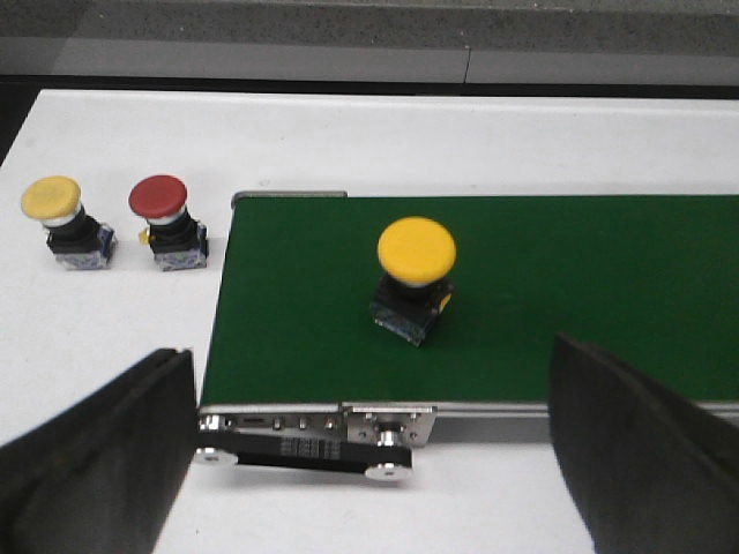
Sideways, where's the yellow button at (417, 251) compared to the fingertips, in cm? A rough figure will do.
3 cm to the right.
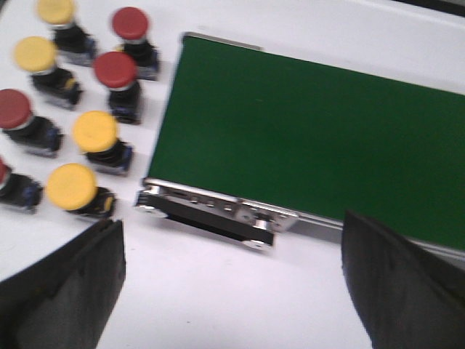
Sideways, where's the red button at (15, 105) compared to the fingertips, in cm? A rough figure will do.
18 cm to the left.
